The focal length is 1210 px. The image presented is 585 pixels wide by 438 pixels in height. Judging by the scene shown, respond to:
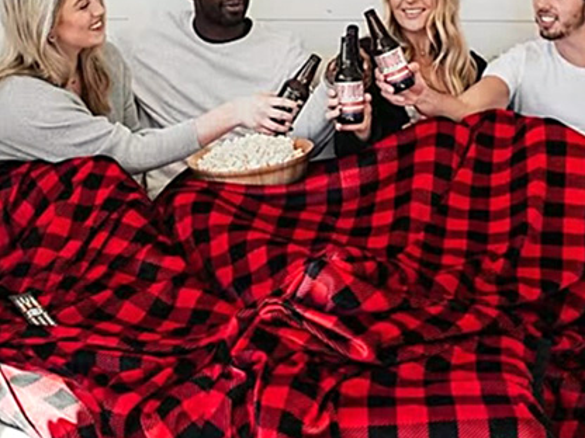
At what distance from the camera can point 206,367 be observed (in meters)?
1.94

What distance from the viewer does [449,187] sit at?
234 cm

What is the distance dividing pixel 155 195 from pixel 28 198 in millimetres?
411

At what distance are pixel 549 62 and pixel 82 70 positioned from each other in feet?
3.34

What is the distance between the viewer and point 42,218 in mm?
2283

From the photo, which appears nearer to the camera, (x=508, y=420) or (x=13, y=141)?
(x=508, y=420)

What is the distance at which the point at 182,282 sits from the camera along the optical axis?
7.17 feet

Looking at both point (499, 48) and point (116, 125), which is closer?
point (116, 125)

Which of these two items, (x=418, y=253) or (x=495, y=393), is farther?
(x=418, y=253)

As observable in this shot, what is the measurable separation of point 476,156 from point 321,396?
2.37 feet

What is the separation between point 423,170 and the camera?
7.73 ft

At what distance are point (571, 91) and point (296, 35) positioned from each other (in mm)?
705

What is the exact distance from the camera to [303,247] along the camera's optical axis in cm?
222

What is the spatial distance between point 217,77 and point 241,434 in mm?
1134

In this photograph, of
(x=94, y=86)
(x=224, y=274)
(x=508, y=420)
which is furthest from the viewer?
(x=94, y=86)

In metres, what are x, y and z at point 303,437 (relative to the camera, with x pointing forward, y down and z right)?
(1.79, 0.32, 0.02)

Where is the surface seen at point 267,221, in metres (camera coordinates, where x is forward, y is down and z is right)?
(2.32, 0.00, -0.05)

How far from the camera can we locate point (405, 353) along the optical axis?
6.44 ft

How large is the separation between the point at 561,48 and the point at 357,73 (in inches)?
20.5

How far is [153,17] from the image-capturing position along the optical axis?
2810 mm

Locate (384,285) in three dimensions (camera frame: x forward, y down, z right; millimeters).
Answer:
(2078, 114, 158)

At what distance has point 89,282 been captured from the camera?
218cm

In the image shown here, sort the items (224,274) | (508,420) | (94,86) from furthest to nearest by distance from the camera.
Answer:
(94,86) → (224,274) → (508,420)
